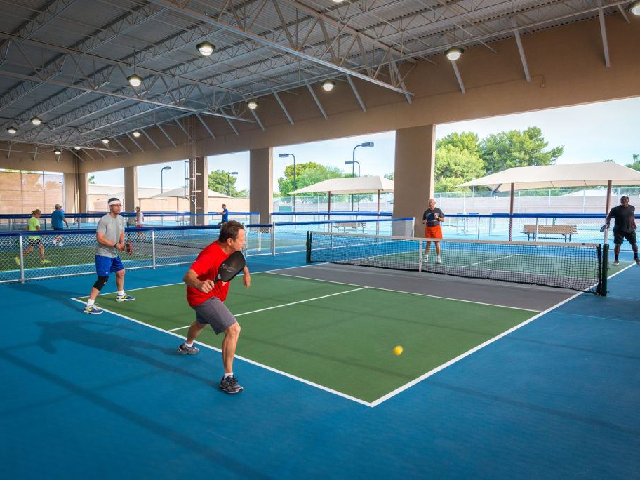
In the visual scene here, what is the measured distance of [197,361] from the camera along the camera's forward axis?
490cm

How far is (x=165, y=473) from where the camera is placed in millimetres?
2845

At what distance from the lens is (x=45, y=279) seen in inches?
405

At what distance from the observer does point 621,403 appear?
3.86m

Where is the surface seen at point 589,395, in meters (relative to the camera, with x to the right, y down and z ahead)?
(2.60, 1.50, 4.02)

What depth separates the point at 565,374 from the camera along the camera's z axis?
4.52m

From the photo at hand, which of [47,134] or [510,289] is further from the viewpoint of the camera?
[47,134]

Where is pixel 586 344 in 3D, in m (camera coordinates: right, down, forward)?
(3.50, 1.37, 5.49)

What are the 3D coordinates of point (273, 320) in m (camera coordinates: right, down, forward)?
(-0.74, 1.28, 6.64)

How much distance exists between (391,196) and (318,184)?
2882cm

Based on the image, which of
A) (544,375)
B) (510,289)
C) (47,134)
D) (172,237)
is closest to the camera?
(544,375)

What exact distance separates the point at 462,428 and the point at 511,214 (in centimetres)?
1494

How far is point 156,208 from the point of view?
49.8 meters

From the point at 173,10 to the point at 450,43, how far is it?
34.9 ft

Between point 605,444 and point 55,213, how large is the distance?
16.7 metres

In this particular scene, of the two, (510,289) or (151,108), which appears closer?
(510,289)

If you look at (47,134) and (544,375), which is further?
(47,134)

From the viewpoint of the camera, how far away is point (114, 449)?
10.2 ft

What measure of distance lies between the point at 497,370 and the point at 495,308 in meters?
3.06

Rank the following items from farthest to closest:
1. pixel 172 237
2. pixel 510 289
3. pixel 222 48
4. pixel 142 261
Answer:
pixel 172 237, pixel 222 48, pixel 142 261, pixel 510 289

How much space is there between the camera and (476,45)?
17030 millimetres

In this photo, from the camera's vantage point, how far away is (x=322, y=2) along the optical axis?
1381 centimetres

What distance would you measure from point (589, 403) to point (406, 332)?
8.24ft
